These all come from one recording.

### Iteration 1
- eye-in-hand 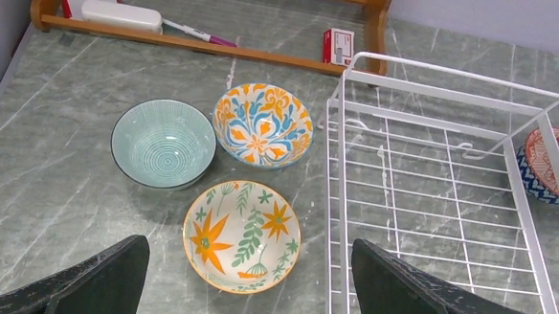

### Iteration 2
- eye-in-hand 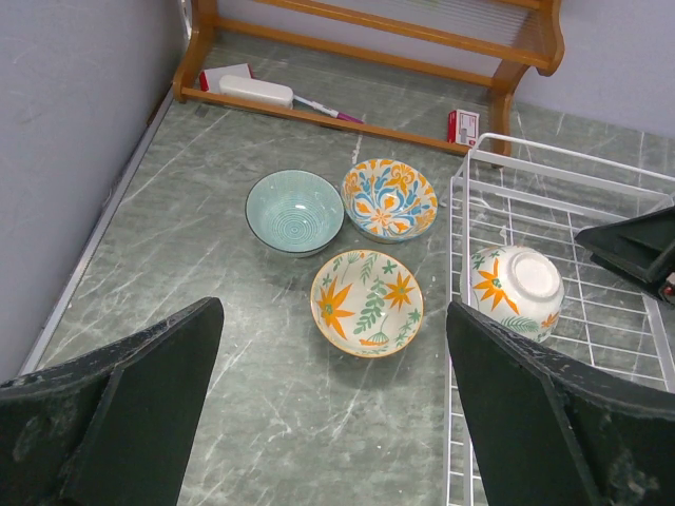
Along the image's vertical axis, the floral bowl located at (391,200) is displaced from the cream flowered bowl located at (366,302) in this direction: up.
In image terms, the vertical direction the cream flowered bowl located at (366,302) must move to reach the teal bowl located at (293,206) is up.
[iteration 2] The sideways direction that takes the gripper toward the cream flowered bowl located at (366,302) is right.
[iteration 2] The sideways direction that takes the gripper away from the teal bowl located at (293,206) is right.
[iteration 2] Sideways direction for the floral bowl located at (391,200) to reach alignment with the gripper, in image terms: left.
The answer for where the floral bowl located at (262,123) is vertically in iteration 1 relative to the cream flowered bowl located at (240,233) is up.
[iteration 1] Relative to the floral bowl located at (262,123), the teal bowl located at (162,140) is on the left in the image.
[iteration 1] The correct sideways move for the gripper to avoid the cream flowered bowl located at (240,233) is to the right.
